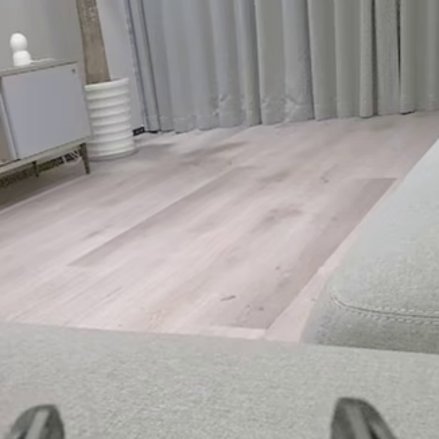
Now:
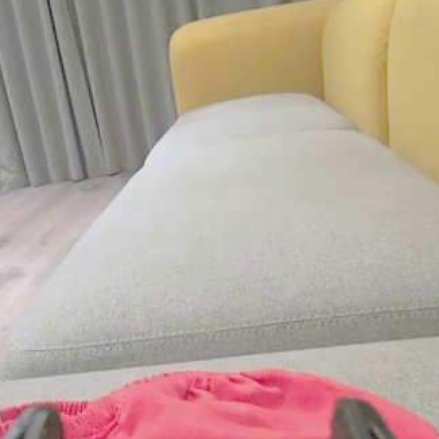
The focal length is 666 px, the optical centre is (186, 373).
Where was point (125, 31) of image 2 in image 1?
out of view
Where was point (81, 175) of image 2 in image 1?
[370, 112]
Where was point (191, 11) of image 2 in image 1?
out of view
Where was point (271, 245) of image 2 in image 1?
out of view
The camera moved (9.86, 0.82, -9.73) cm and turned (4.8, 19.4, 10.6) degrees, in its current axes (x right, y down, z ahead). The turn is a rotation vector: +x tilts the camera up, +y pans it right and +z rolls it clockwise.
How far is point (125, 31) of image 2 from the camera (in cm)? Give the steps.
Same point in image 1: out of view, so can't triangulate
Depth ~ 340.5 cm
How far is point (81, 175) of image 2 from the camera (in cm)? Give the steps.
Same point in image 1: (370, 112)
Lens distortion: small
With the camera's turn undone = (370, 112) rotated by (-4.8, -19.4, -10.6) degrees = (96, 172)
Parallax in x = 96 - 81 = 15 px
Pixels from centre = 96 - 186 = -90 px
Depth = (focal length * move right - pixels from centre * move ahead) / parallax = (666 * 9.86 - (-90) * (-9.73)) / 15 = (6566.76 - 875.7) / 15 = 5691.06 / 15 = 379.4 cm
